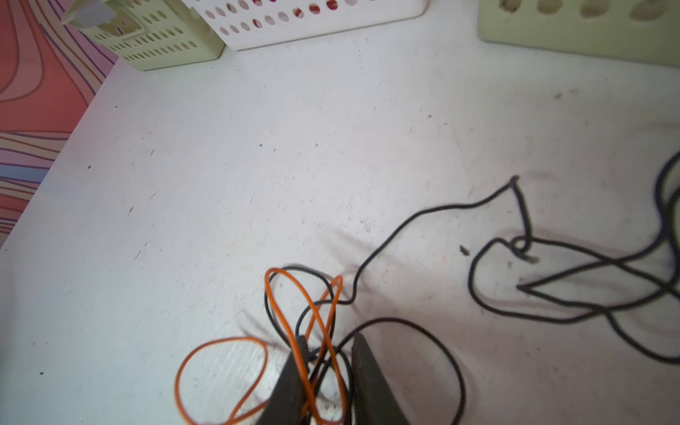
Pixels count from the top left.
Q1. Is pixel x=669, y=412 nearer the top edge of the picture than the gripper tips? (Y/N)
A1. N

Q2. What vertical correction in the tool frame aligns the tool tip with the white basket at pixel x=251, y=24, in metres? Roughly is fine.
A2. 0.13 m up

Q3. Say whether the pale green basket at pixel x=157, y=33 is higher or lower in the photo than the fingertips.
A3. higher

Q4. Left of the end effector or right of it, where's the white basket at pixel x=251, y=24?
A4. left

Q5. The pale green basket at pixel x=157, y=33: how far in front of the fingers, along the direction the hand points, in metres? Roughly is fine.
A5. 0.24 m

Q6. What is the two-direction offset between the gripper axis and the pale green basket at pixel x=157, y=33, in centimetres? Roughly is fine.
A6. 17 cm to the left, 13 cm up

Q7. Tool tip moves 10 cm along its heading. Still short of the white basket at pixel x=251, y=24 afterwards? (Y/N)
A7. Y

